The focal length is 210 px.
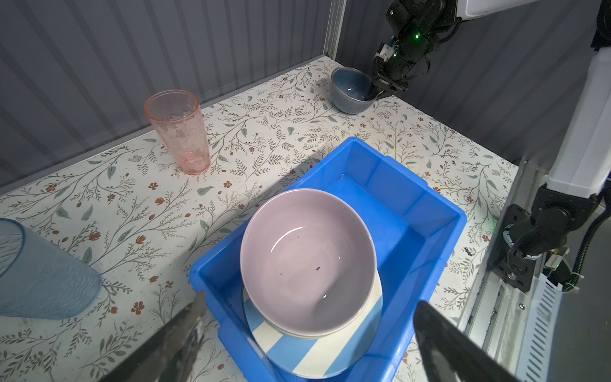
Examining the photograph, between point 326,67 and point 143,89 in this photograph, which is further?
point 326,67

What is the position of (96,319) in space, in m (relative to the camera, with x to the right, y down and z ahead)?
(-0.298, 0.171, 0.304)

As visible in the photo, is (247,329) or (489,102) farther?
(489,102)

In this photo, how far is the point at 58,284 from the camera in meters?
0.258

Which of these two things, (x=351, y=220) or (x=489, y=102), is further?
(x=489, y=102)

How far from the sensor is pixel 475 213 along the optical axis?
0.481 metres

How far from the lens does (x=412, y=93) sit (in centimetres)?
74.0

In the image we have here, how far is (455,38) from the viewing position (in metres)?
0.590

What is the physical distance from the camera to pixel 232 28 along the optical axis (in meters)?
0.554

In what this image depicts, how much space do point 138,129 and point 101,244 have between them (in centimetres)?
29.6

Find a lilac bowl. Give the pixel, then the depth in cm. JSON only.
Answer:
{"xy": [307, 258], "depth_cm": 28.8}

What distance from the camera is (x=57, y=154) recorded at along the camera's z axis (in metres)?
0.446

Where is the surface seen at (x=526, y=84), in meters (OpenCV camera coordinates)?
(0.553, -0.251, 0.538)

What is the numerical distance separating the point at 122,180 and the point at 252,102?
353 millimetres

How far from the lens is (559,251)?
43.7 cm

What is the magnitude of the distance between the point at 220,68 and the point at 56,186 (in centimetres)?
43.3

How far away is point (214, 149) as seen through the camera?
50.1 cm

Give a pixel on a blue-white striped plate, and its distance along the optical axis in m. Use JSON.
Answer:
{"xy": [317, 350], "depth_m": 0.274}

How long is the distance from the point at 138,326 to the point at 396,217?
1.542 ft
